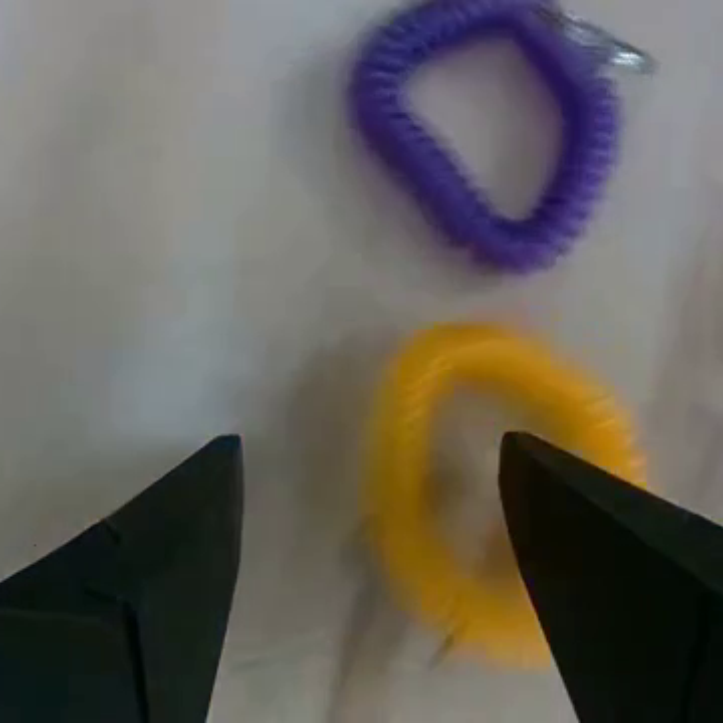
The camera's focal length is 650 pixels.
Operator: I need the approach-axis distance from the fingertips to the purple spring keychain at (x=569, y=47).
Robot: 3.6 cm
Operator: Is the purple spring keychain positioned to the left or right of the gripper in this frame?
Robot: right
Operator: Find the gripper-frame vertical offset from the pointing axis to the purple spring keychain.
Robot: up: 6.7 cm
